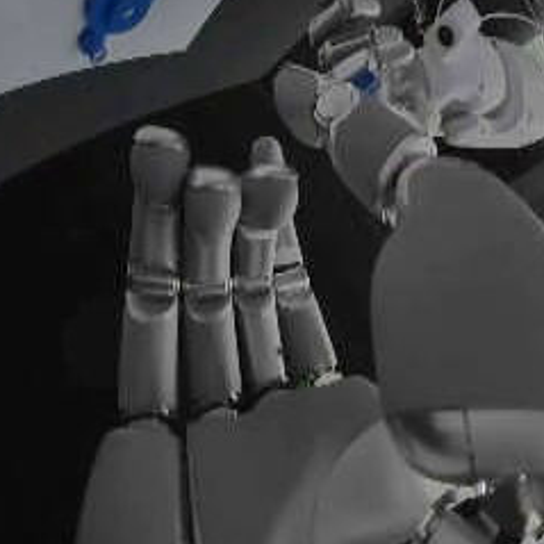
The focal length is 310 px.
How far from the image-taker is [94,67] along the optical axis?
0.832 ft

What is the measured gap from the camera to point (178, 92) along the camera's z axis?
0.467m

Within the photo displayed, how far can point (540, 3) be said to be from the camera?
1.883 feet

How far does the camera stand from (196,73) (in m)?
0.453

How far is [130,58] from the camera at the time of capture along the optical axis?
0.279 m

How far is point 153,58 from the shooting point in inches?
12.66

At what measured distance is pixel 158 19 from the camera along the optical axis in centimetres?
25.2

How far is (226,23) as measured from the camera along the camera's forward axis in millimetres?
368

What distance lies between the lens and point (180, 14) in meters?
0.275
